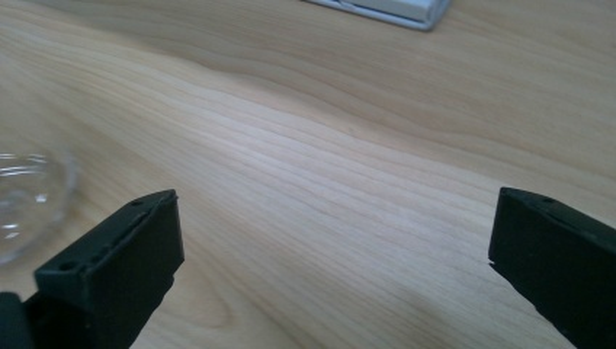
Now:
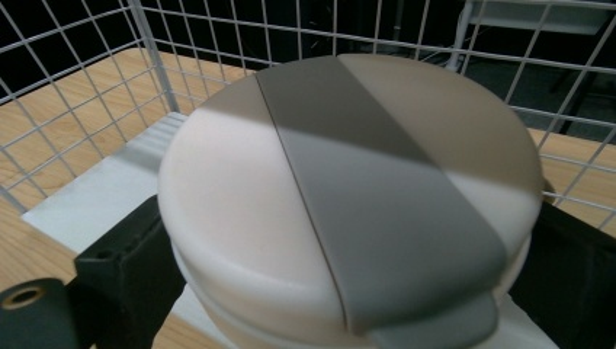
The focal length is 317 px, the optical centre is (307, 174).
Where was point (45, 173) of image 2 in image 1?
out of view
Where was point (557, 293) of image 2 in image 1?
out of view
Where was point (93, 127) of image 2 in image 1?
out of view
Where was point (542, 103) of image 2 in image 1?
out of view
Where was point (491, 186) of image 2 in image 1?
out of view
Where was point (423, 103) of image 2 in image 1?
out of view
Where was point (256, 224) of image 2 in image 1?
out of view
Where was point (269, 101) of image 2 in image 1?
out of view
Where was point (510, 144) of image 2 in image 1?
out of view
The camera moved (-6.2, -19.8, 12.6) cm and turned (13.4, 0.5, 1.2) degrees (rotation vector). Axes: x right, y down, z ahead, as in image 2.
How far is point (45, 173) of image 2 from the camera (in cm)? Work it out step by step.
Match in image 1: out of view, so can't triangulate
Estimated depth ~ 28.1 cm
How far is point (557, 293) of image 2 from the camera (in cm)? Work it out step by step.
Match in image 1: out of view, so can't triangulate
Estimated depth ~ 6.8 cm
